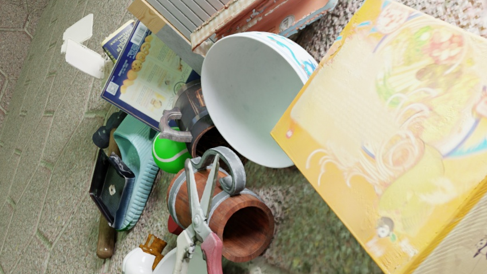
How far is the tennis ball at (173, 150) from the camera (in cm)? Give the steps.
Edge pixels: (152, 142), (190, 157)
Actual span ≈ 5.7 cm
Span in pixels = √((190 - 152)² + (157 - 142)²) = 41 px
Focal length ≈ 530 px
Distance = focal length × actual span / span in pixels = 530 × 5.7 / 41 = 73.7 cm
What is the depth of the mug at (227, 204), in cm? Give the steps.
Edge pixels: (189, 158), (249, 261)
Actual span ≈ 12.6 cm
Span in pixels = √((249 - 189)² + (261 - 158)²) = 119 px
Distance = focal length × actual span / span in pixels = 530 × 12.6 / 119 = 56.1 cm
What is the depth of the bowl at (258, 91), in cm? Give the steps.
Edge pixels: (258, 31), (259, 165)
Actual span ≈ 13.7 cm
Span in pixels = √((259 - 258)² + (165 - 31)²) = 134 px
Distance = focal length × actual span / span in pixels = 530 × 13.7 / 134 = 54.2 cm
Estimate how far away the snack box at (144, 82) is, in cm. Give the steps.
Edge pixels: (133, 26), (199, 77)
Actual span ≈ 12.5 cm
Span in pixels = √((199 - 133)² + (77 - 26)²) = 83 px
Distance = focal length × actual span / span in pixels = 530 × 12.5 / 83 = 79.8 cm
